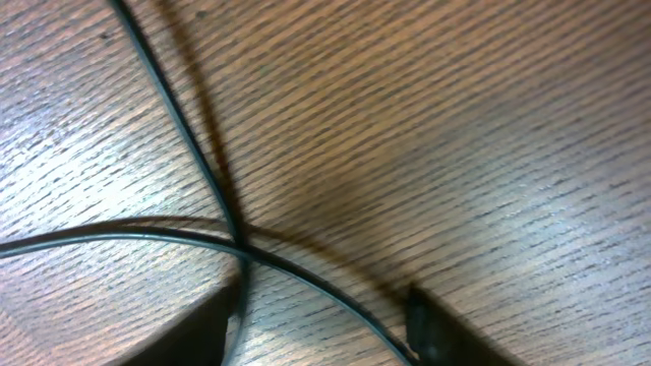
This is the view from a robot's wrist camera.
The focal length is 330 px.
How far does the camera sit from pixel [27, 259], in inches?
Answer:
3.7 in.
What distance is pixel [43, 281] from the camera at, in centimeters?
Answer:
9.6 cm.
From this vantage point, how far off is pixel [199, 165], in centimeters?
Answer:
8.4 cm.
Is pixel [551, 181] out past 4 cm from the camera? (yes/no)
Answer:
Yes.
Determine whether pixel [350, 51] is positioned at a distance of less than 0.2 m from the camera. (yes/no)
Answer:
Yes.
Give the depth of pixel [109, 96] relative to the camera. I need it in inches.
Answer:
3.1 in.
